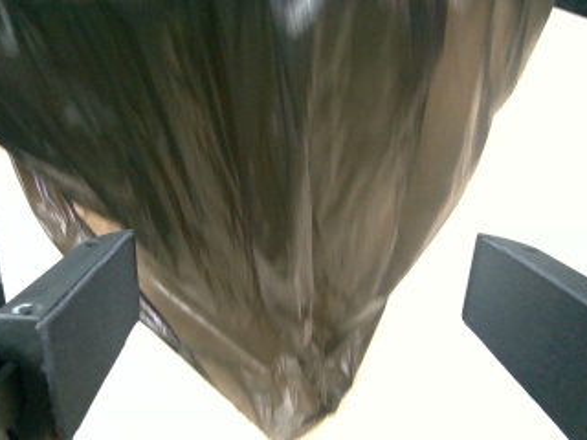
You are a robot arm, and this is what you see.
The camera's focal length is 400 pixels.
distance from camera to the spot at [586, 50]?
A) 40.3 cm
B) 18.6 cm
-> A
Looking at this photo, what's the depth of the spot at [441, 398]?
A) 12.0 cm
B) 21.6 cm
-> B
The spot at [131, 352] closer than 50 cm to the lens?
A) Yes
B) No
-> A
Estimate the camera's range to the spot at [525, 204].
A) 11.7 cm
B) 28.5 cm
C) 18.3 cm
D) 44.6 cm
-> B
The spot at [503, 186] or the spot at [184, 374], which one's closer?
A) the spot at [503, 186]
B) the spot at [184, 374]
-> B
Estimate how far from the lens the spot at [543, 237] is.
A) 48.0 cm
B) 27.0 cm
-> B
